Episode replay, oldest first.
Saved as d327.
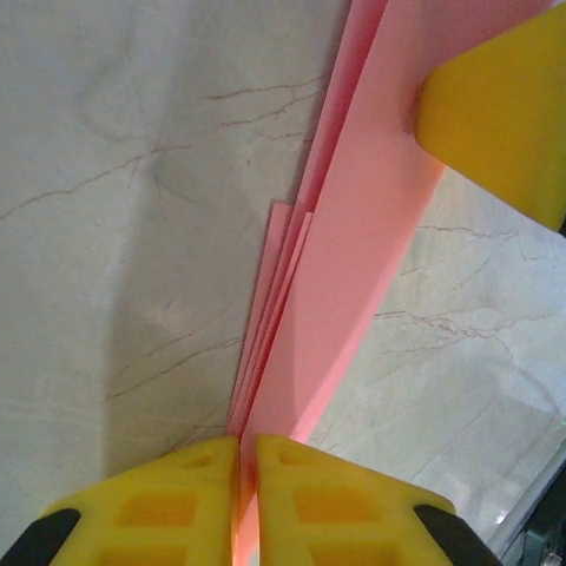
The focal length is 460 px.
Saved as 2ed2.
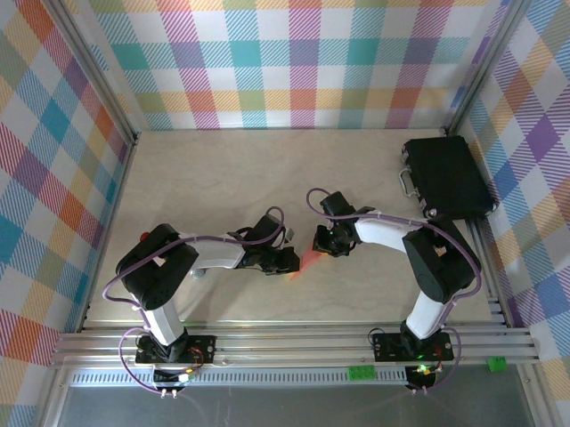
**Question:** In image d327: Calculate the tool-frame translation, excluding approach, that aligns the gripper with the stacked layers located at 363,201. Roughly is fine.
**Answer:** Right 3 centimetres and up 5 centimetres.

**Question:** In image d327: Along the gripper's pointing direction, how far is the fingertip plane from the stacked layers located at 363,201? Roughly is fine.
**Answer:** 3 centimetres.

